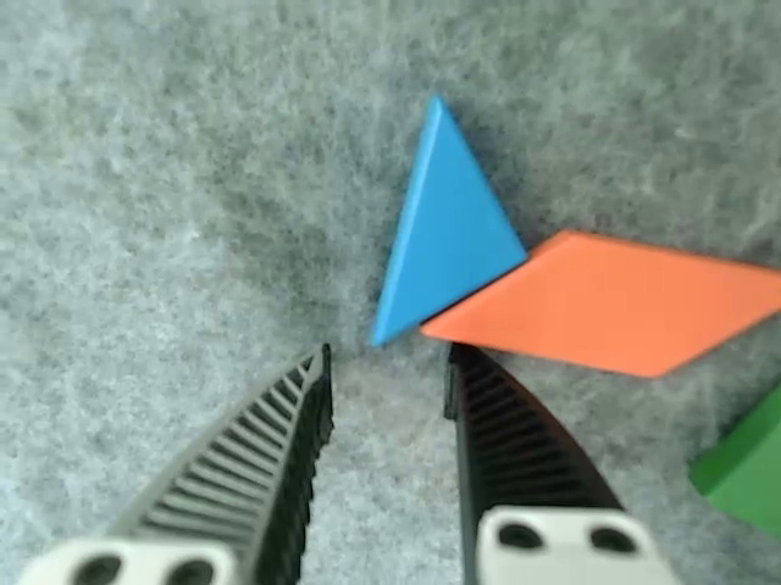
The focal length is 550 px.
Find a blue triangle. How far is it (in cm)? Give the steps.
Position in the image: (450, 233)
Endpoints: (400, 219), (526, 251)
Span in the image = sqrt((526 - 400)^2 + (251 - 219)^2) = 130 px
Real span ≈ 2.4 cm
Depth = focal length * real span / span in the image = 550 * 2.4 / 130 = 10.2 cm
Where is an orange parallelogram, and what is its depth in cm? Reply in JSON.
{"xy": [610, 304], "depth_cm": 10.5}
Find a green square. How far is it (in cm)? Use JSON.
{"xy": [745, 463], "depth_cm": 12.2}
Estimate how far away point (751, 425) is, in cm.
12.5
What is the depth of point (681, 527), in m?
0.146
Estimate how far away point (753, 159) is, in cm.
10.5
